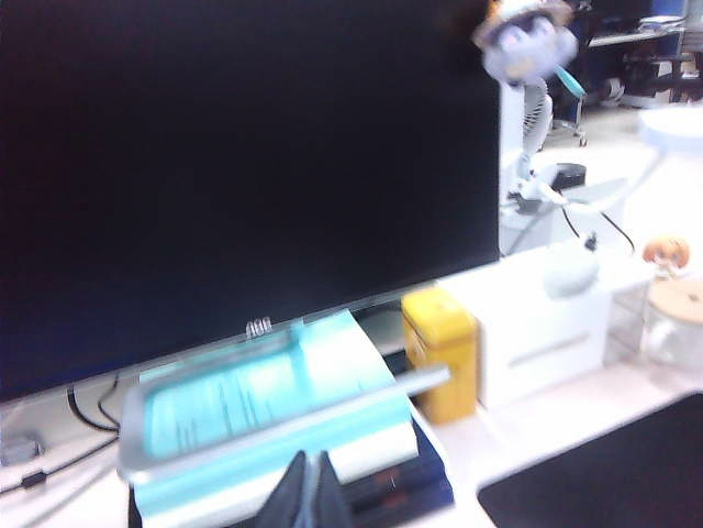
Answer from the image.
In camera coordinates, the teal book @ (265,408) has a depth of 50 centimetres.
The distance between the lens and the spot at (372,408) is 49 centimetres.
The photo places the spot at (498,361) at a depth of 58 centimetres.
From the lens, the spot at (387,155) is about 48 centimetres away.
Given the spot at (613,361) and the spot at (165,499), the farther one from the lens is the spot at (613,361).
The distance between the lens and the spot at (582,256) is 59 centimetres.
